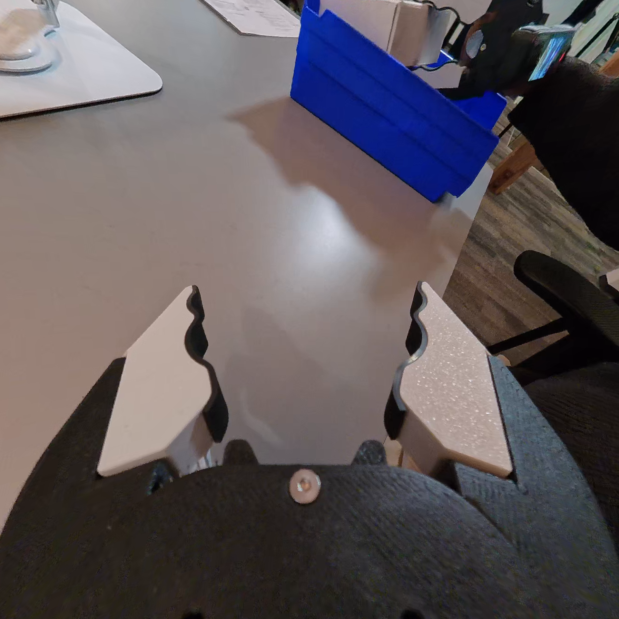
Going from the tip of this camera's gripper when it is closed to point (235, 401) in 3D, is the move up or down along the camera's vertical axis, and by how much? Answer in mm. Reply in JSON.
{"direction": "down", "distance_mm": 73}

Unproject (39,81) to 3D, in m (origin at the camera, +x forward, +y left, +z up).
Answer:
(0.225, 0.234, 0.198)

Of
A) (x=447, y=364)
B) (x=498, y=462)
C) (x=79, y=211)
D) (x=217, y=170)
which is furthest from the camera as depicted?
(x=217, y=170)

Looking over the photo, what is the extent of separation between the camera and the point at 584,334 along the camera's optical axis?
340 millimetres

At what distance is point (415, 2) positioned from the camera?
304 millimetres

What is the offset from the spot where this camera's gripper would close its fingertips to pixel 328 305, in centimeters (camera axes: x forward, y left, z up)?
(7.6, -1.7, -1.1)

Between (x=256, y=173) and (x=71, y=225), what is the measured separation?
16.9cm

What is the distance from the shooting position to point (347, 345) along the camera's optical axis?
0.709ft

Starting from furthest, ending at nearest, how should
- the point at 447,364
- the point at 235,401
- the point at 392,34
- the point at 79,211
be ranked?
the point at 392,34, the point at 79,211, the point at 235,401, the point at 447,364

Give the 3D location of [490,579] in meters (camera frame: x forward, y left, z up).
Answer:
(0.040, -0.028, -0.041)

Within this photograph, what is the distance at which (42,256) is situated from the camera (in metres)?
0.17

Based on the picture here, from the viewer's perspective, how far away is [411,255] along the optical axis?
30.6 centimetres

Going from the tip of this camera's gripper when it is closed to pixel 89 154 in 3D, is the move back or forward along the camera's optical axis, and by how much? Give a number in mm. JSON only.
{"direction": "forward", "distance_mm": 60}

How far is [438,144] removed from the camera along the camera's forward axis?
0.33m

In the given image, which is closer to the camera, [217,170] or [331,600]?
[331,600]

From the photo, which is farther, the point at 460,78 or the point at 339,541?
the point at 460,78

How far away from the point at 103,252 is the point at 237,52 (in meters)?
0.41

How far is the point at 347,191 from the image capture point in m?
0.32

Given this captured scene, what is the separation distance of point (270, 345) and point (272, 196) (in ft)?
0.53

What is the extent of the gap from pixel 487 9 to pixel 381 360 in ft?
1.32

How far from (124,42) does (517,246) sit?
2620 millimetres

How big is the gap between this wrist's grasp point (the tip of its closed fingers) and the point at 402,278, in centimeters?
16.4

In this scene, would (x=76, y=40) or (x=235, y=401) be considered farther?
(x=76, y=40)

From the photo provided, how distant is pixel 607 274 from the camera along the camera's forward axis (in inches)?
90.63

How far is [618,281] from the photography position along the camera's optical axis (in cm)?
217.9

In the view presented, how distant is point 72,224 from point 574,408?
0.44 metres

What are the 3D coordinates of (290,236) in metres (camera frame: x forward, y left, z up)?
(0.251, 0.018, 0.070)
